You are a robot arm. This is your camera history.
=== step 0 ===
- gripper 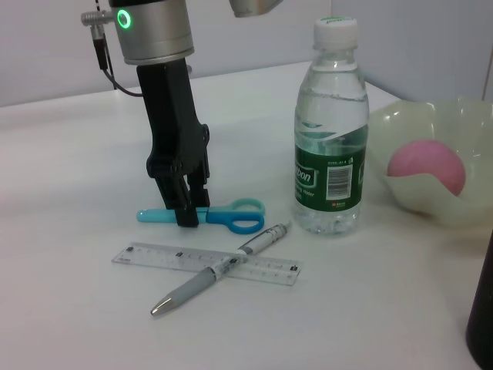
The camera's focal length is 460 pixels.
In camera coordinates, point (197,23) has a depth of 31 inches.
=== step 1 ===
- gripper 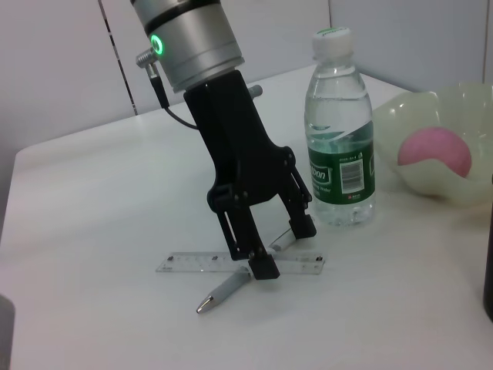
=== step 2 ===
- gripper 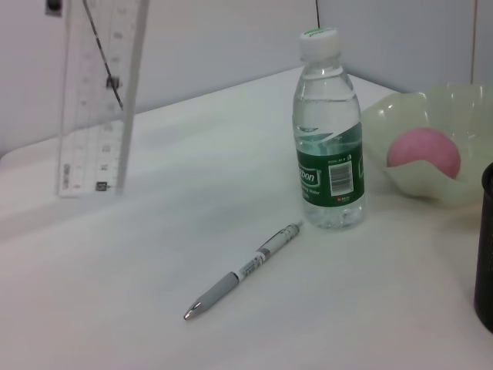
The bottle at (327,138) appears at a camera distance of 16 inches.
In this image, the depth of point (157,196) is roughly 22 inches.
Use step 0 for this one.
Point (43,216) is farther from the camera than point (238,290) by 4 inches.
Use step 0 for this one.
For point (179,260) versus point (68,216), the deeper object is point (68,216).
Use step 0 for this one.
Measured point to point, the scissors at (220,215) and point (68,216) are 6 inches apart.
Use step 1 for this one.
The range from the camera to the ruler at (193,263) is 17 inches.
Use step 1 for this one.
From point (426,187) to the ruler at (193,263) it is 9 inches.
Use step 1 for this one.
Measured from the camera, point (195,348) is 14 inches away.
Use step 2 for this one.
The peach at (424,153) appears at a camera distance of 17 inches.
